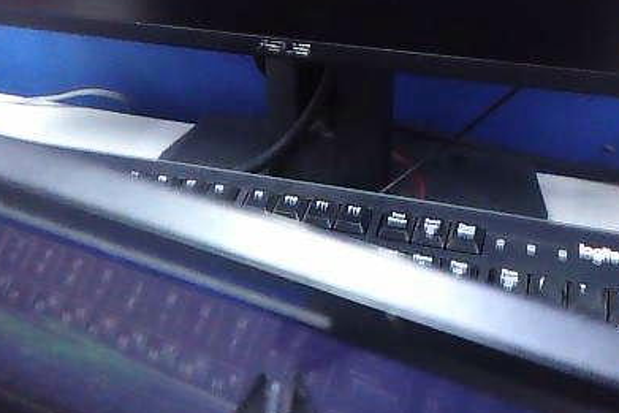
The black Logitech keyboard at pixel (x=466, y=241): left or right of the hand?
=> Right
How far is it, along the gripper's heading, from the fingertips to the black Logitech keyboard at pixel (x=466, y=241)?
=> 23.2 centimeters
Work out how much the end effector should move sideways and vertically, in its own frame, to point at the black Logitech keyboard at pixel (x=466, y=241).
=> 6.9 centimeters right; 18.5 centimeters down
